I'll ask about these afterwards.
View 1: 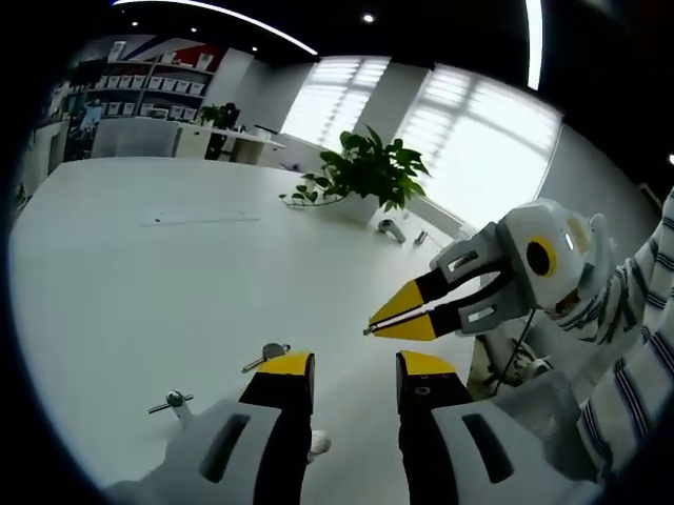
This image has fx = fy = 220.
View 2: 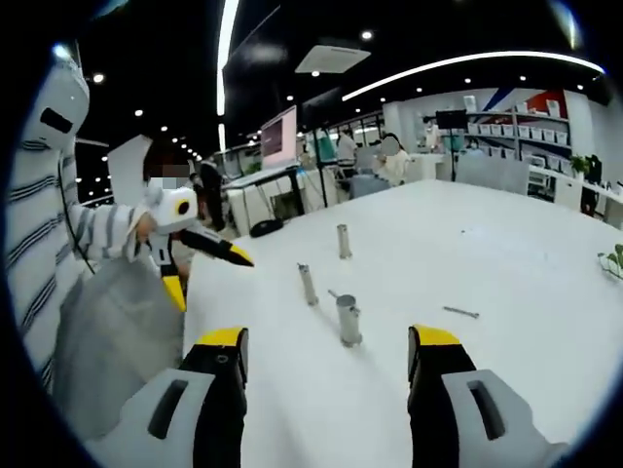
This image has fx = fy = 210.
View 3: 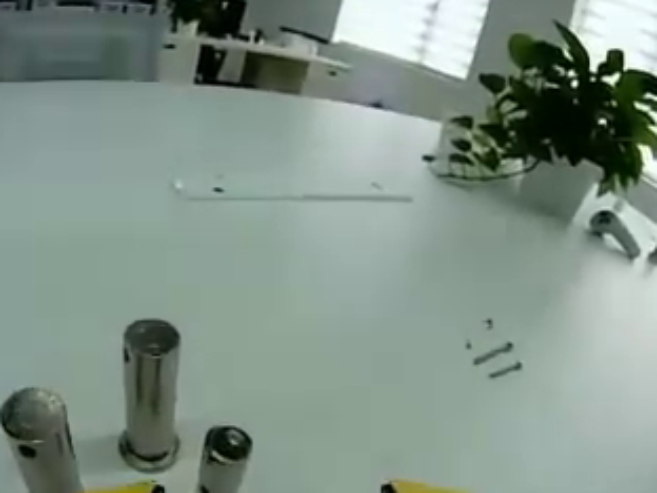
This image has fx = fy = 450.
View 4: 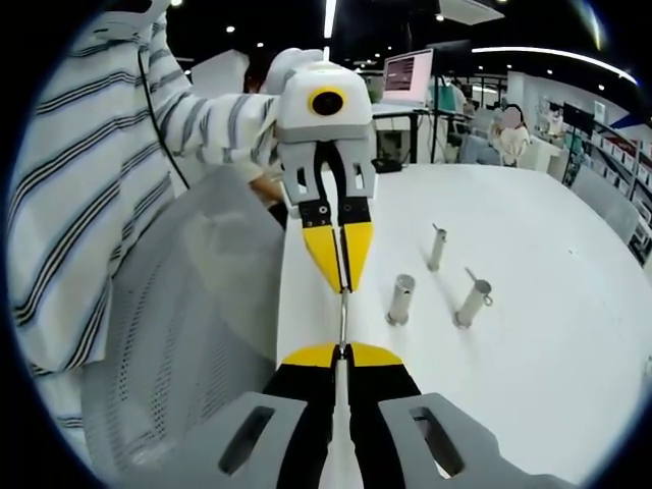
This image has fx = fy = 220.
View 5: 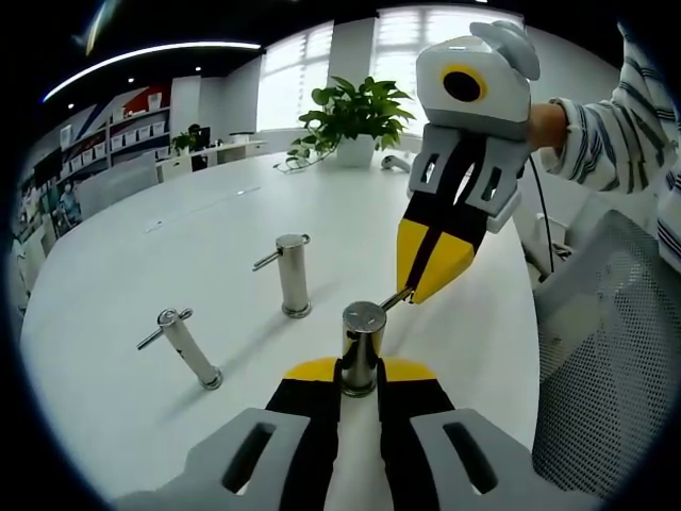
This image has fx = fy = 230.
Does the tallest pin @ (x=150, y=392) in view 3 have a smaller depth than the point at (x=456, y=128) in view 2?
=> yes
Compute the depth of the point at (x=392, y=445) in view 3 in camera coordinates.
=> about 20.5 cm
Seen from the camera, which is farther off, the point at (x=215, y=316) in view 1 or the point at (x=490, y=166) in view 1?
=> the point at (x=490, y=166) in view 1
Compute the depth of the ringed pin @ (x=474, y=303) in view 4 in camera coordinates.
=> about 18.4 cm
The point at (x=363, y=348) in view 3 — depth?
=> about 26.9 cm
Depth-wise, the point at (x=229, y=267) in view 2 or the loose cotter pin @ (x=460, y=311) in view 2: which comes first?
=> the loose cotter pin @ (x=460, y=311) in view 2
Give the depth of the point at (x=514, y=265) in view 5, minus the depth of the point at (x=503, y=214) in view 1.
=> -162.3 cm
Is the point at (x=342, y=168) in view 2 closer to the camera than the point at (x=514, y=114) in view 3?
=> no
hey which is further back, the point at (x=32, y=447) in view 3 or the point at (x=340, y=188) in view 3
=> the point at (x=340, y=188) in view 3
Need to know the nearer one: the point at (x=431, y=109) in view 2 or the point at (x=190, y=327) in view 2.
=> the point at (x=190, y=327) in view 2
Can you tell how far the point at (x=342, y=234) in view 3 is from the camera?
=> about 40.7 cm
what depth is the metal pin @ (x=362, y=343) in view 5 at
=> about 9.3 cm
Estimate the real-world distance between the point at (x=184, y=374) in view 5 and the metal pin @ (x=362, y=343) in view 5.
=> about 13.5 cm
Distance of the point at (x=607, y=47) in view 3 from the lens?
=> about 198.5 cm
